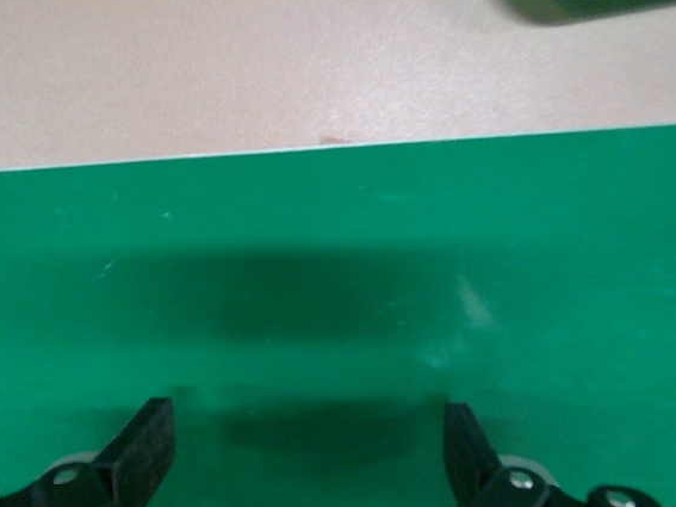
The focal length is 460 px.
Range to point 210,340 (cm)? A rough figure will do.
15 cm.
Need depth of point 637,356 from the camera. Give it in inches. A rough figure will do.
6 in.
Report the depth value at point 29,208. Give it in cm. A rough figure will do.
15 cm.
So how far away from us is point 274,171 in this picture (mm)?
143 mm.
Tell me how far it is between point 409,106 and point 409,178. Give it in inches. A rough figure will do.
3 in.
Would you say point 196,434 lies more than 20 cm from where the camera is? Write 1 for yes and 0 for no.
0
